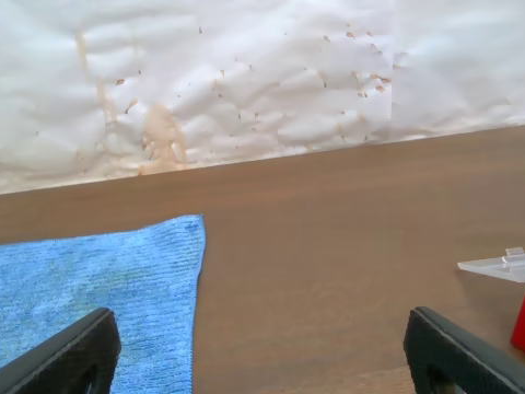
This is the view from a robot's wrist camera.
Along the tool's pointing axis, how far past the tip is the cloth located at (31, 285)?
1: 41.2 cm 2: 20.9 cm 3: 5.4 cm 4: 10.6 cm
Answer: 2
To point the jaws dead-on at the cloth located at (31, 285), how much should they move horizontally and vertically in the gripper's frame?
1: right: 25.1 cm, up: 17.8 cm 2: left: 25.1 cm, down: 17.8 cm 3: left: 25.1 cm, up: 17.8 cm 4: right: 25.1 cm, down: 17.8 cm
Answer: 2
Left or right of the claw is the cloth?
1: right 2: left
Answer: 2
